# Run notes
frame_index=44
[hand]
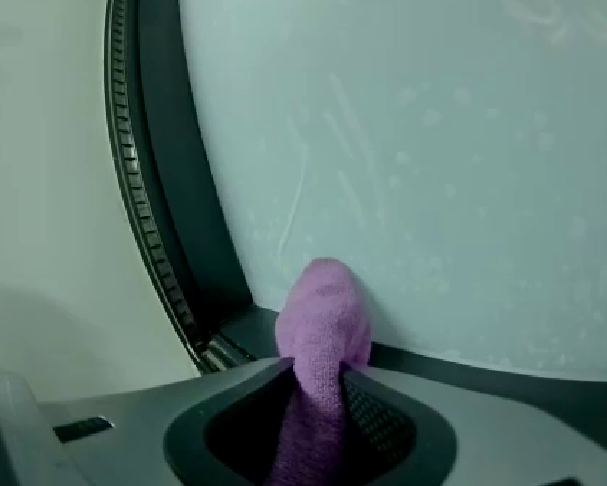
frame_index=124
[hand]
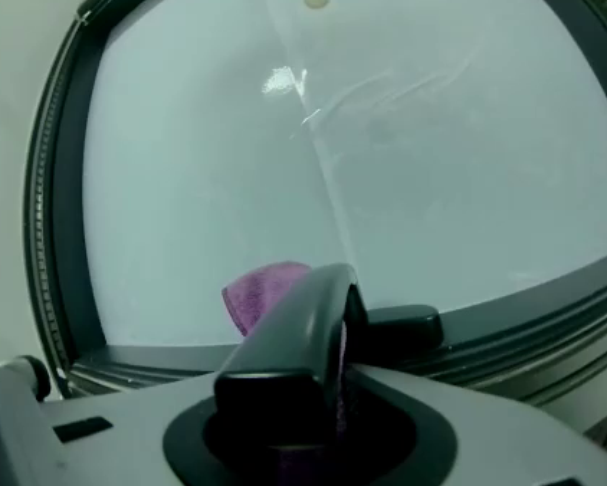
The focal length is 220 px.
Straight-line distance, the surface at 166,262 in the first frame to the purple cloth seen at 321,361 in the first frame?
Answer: Approx. 7.6 inches.
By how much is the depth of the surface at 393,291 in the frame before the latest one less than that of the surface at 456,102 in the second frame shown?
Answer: 1.2 inches.
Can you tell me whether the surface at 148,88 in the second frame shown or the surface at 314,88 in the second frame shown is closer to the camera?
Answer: The surface at 314,88 in the second frame shown.
